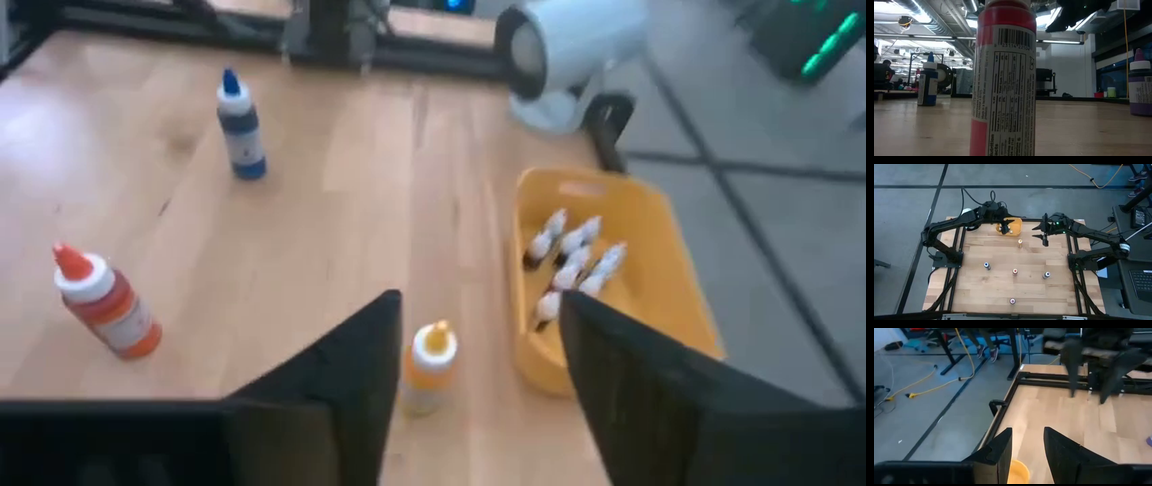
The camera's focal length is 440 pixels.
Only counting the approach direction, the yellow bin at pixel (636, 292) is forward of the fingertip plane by 28 centimeters.
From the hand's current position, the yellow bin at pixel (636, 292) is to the right.
